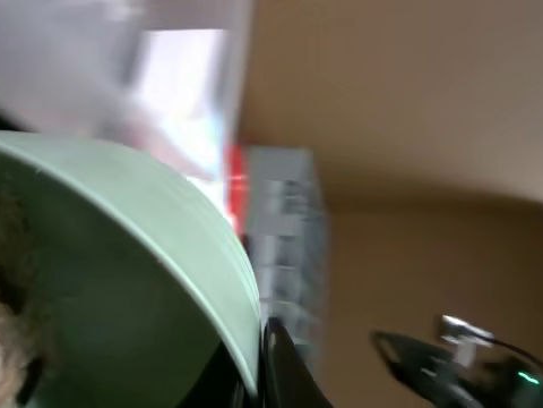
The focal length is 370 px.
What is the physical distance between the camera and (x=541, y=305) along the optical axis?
856mm

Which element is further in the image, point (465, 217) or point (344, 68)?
point (465, 217)

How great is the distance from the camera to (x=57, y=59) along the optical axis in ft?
0.756

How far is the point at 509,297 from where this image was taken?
87.7cm

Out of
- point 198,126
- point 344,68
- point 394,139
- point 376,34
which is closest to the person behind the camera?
point 198,126

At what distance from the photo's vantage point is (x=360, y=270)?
1.001 m

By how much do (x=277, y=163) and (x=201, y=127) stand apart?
0.373 m

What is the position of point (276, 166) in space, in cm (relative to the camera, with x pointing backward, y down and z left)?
(-61.5, -6.3, -0.8)

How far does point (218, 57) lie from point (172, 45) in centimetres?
4.2

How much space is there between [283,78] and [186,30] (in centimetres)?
38.3

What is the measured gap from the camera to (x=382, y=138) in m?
0.785

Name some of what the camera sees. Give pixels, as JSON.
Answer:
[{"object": "bowl", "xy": [129, 272]}]

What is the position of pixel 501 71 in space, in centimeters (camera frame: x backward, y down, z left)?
(-58.3, -20.7, -36.2)

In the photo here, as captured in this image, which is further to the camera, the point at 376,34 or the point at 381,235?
the point at 381,235

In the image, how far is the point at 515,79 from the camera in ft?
1.953

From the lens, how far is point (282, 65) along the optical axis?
0.610 meters

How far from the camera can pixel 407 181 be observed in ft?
3.154

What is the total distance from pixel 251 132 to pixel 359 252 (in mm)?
525
